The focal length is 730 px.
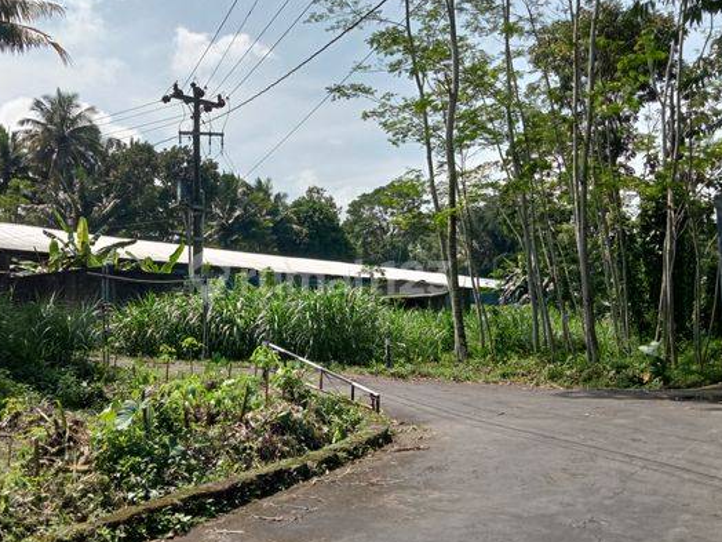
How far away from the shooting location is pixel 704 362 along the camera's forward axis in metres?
15.6

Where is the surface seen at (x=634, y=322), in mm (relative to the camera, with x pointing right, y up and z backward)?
(7482, -1402, -20388)

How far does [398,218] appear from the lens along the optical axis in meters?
17.6

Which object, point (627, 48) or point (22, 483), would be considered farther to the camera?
point (627, 48)

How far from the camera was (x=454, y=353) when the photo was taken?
18349mm

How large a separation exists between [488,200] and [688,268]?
572 centimetres

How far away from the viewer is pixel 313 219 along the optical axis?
177 ft

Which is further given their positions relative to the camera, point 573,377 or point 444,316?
point 444,316

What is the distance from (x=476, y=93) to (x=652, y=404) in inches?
332

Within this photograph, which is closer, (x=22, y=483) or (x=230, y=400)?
(x=22, y=483)

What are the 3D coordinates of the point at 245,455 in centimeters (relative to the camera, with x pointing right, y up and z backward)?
(-105, -168, -657)

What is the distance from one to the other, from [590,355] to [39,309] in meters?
10.4

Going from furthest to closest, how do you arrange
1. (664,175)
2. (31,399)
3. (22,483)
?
1. (664,175)
2. (31,399)
3. (22,483)

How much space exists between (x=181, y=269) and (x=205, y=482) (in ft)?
58.6

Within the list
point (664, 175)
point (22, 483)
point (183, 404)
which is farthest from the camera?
point (664, 175)

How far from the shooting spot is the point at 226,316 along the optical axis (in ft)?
56.6

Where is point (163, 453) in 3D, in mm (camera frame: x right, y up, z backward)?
(-1639, -1508, -5930)

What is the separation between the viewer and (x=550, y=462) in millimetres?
7100

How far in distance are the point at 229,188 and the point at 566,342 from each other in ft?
112

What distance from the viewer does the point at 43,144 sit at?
40.4 m

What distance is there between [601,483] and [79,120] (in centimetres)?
4128

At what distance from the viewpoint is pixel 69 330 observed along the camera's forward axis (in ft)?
33.9

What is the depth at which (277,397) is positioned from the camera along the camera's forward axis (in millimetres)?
8477
